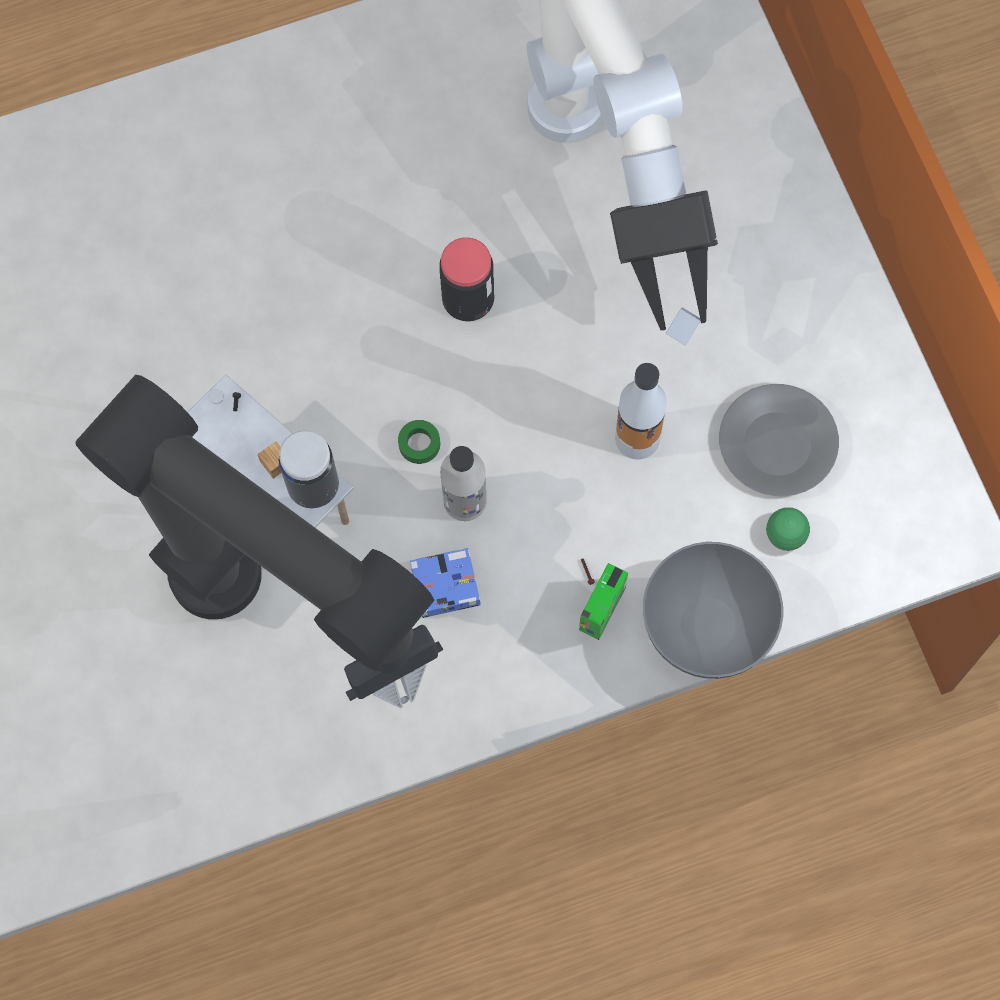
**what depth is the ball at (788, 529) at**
In this image, the depth of the ball at (788, 529) is roughly 273 centimeters.

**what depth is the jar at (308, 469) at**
In this image, the depth of the jar at (308, 469) is roughly 252 centimeters.

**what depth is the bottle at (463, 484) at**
In this image, the depth of the bottle at (463, 484) is roughly 267 centimeters.

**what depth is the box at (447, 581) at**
In this image, the depth of the box at (447, 581) is roughly 274 centimeters.

